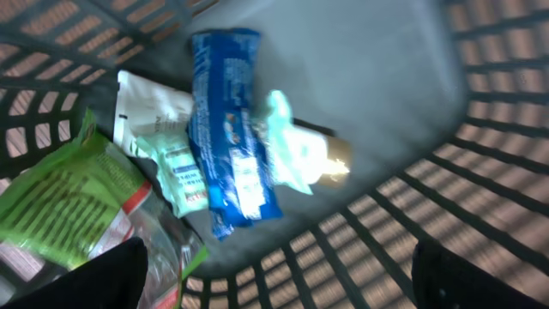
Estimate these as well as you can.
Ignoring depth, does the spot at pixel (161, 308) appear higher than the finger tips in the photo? Nope.
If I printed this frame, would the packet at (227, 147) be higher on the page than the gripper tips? Yep.
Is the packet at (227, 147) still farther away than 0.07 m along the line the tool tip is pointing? yep
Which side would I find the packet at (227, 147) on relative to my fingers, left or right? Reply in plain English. I'm going with left.
